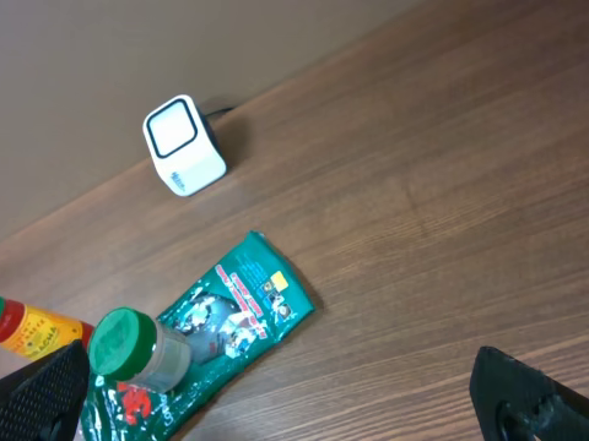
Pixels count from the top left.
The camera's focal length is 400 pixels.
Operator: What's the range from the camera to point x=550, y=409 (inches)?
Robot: 2.7in
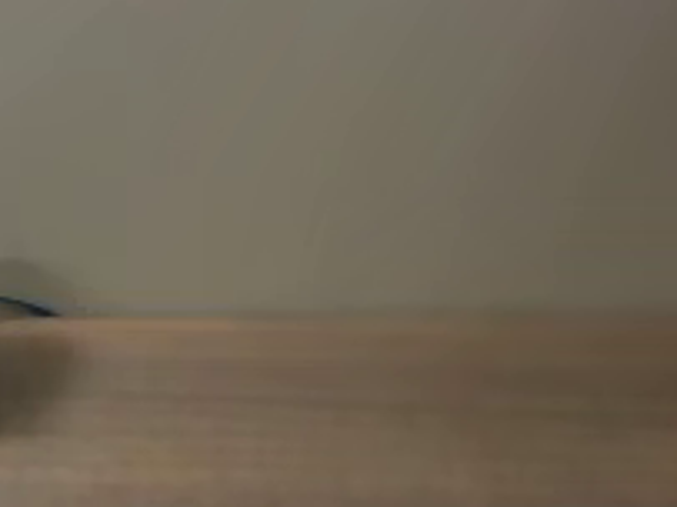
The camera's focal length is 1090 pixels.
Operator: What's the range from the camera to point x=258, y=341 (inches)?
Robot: 23.3in
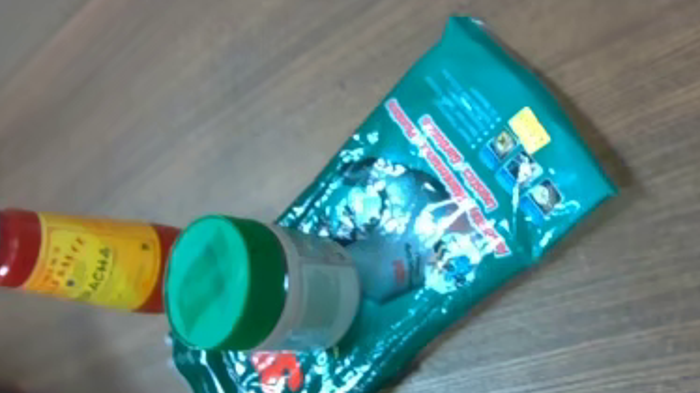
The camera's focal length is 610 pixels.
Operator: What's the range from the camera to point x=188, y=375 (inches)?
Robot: 16.0in
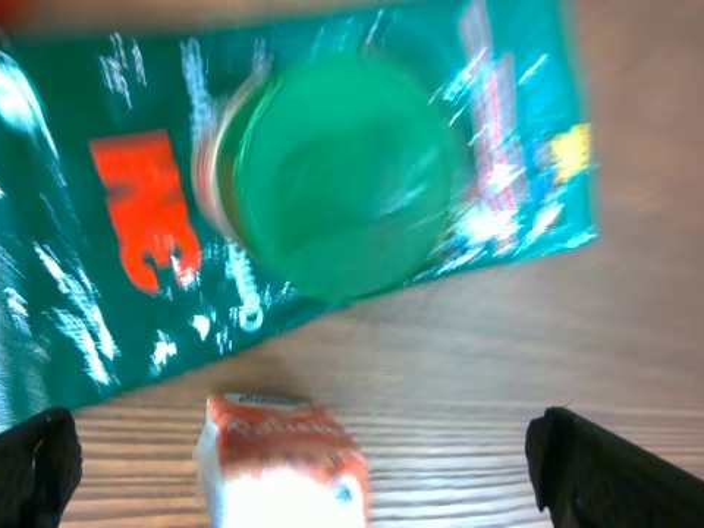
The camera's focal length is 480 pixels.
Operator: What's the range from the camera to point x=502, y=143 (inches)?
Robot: 9.0in
